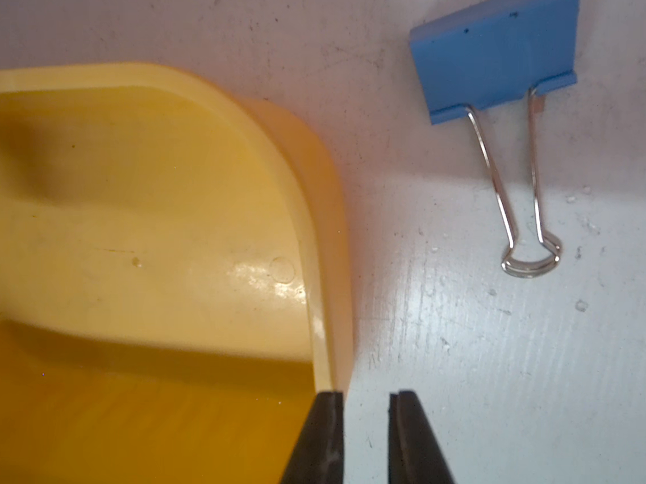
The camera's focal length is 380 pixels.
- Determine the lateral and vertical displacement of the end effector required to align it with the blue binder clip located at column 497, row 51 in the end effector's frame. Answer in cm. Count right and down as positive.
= (3.7, -7.2)
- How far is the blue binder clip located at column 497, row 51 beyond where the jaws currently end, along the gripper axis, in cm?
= 6.7
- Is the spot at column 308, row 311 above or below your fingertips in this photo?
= above
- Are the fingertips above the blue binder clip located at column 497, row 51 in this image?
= no
